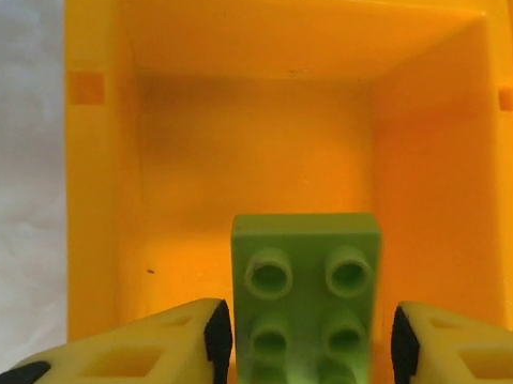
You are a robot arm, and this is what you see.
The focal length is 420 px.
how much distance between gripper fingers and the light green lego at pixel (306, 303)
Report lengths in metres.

0.007

